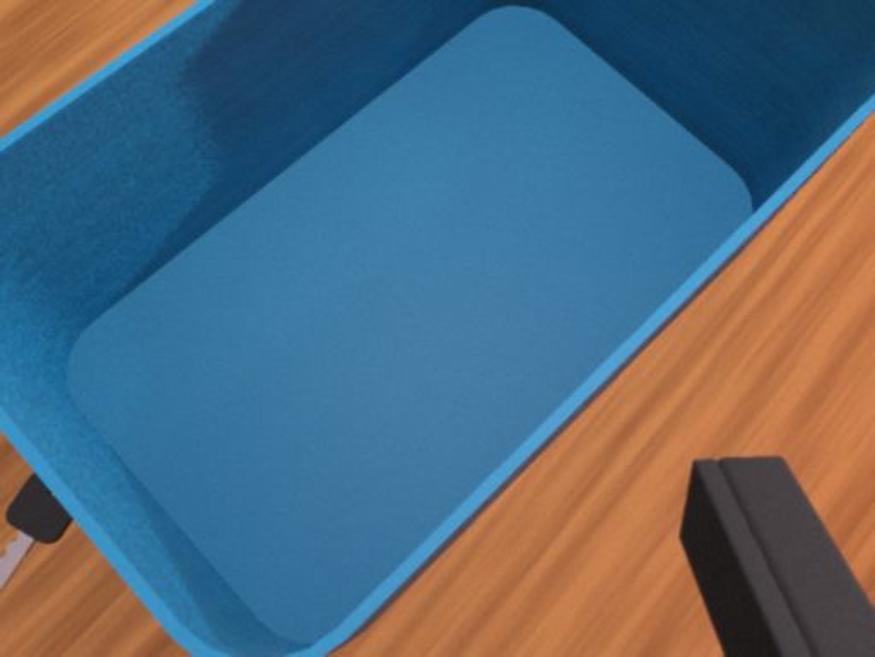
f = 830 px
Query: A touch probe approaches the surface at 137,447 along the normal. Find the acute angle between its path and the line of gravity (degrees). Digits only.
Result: 0
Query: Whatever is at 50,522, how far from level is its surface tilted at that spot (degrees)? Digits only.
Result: 0
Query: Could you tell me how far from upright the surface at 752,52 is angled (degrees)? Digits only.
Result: 0
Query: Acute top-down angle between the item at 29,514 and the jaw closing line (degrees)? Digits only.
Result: 61
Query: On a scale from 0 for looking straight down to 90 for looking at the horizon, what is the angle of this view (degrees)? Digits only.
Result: 19
